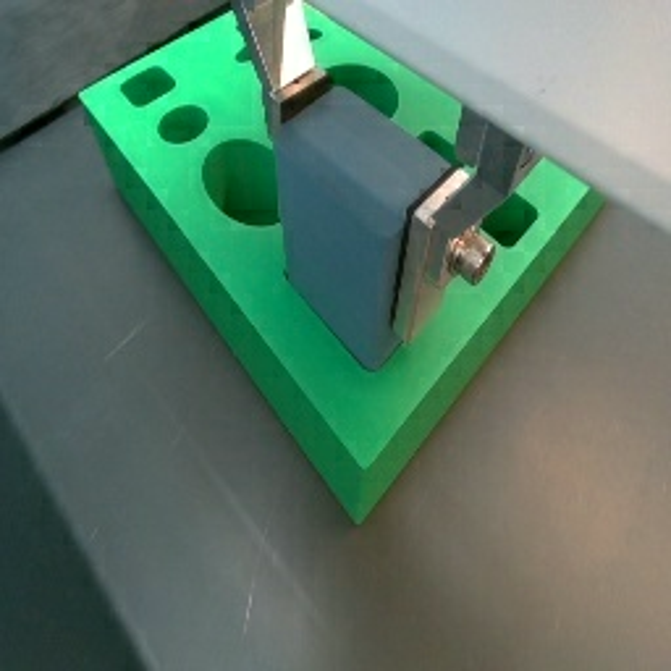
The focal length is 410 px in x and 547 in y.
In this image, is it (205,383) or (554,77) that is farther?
(205,383)

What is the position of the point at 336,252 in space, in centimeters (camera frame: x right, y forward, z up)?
(0.3, 13.1, 2.0)

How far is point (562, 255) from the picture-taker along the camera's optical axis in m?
0.23

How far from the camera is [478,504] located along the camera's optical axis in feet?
0.58

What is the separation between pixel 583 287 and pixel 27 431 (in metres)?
0.29

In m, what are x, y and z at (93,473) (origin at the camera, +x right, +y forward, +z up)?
(-0.107, 0.185, -0.046)

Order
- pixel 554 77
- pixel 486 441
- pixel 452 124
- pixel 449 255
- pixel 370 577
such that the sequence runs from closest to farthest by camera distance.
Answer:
pixel 554 77 < pixel 449 255 < pixel 370 577 < pixel 486 441 < pixel 452 124

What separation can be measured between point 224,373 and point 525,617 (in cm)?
15.4

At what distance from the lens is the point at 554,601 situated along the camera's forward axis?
160 millimetres

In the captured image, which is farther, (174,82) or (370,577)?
(174,82)

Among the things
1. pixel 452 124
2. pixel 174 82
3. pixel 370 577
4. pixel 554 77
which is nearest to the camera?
pixel 554 77

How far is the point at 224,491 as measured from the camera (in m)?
0.18

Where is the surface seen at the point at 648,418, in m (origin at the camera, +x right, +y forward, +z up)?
(0.153, 0.193, -0.028)

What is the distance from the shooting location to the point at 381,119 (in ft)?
0.43

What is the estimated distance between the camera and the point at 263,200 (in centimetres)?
24.1

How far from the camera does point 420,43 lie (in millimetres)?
76

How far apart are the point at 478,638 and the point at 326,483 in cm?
7.4

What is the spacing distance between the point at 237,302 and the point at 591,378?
0.572ft

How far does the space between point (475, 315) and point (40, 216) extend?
266 millimetres

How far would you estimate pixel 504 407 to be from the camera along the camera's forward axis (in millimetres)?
197

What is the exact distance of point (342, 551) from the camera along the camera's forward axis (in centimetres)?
16.9

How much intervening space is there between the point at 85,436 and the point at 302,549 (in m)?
0.11
